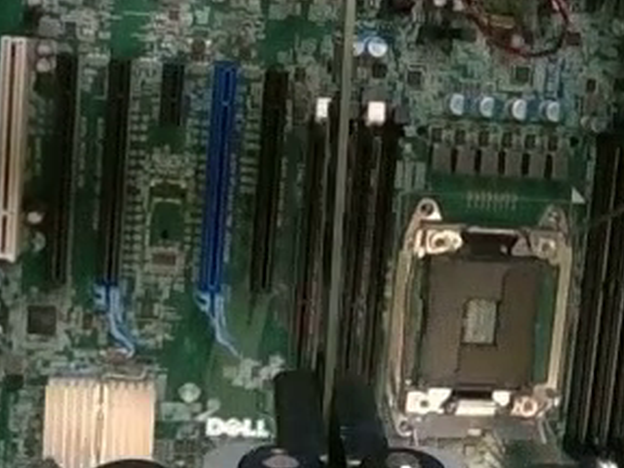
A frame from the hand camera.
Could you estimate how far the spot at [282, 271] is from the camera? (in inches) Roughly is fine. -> 14in
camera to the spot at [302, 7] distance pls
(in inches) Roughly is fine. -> 13in
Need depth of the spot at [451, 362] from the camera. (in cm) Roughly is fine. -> 38cm
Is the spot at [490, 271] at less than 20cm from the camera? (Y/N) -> N
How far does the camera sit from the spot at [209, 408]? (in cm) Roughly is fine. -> 36cm
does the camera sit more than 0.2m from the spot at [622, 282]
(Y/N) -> Y
